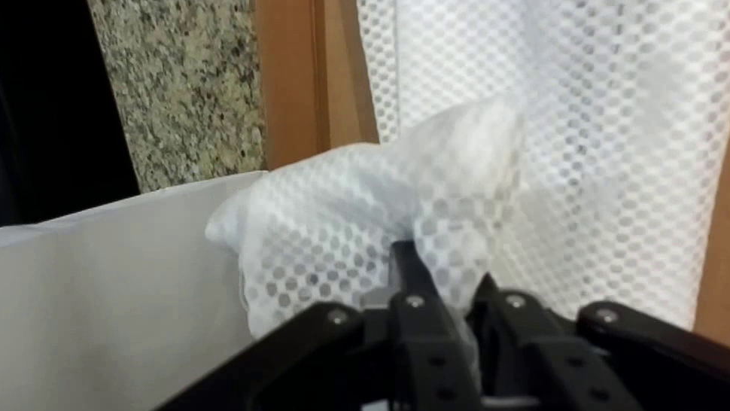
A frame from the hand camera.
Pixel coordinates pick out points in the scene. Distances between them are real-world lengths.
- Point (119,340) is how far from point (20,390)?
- 55 mm
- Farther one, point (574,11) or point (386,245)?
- point (574,11)
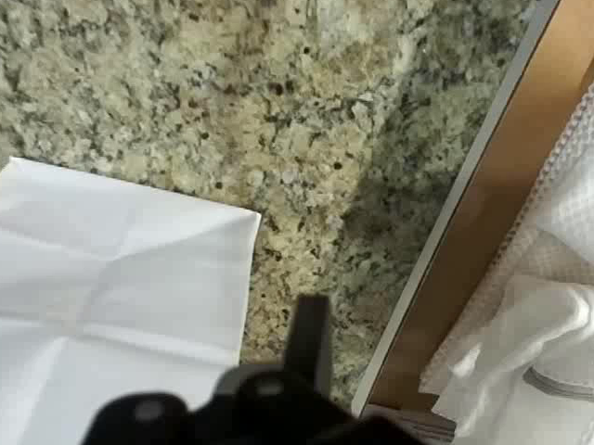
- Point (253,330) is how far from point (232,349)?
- 167 mm
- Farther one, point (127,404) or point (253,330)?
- point (253,330)
